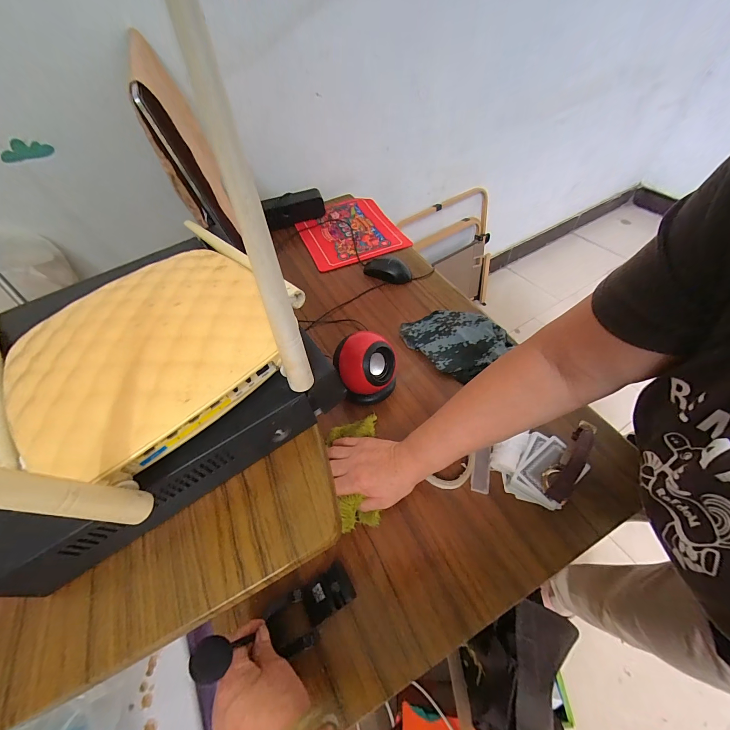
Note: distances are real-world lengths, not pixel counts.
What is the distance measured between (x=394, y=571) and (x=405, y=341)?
363mm

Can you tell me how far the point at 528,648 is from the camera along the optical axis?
0.459m

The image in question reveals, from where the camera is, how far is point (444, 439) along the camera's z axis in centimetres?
37.5

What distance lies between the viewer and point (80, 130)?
2.094 feet

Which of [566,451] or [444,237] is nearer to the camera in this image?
[566,451]

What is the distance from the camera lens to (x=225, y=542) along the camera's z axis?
19.7 cm

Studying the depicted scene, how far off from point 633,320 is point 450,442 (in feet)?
0.691

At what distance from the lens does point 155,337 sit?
20.0 centimetres

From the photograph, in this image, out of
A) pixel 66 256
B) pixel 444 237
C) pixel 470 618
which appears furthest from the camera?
pixel 444 237

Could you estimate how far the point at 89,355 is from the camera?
0.653ft

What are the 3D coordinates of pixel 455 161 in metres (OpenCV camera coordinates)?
(0.323, -0.723, 1.102)

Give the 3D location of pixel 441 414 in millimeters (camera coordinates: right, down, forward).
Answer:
(96, 62, 389)

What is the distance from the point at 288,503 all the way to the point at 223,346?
0.111 metres

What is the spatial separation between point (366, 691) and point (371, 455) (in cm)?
23.3

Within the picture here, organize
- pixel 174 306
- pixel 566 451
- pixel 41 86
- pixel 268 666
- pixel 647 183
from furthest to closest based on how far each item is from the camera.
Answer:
pixel 647 183 > pixel 41 86 > pixel 566 451 > pixel 268 666 > pixel 174 306

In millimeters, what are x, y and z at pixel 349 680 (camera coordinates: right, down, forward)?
(-16, 325, 320)

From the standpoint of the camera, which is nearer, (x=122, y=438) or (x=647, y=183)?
(x=122, y=438)

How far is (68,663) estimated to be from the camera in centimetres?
16.8

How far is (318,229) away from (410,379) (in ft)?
1.793

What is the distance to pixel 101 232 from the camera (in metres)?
0.747

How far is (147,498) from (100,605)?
0.086 meters

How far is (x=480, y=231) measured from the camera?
139.7 cm
